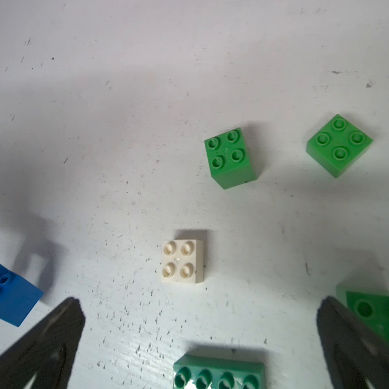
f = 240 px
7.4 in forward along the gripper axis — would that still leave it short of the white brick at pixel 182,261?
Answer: Nope.
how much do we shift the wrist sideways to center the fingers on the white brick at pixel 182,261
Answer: 1.5 cm left.
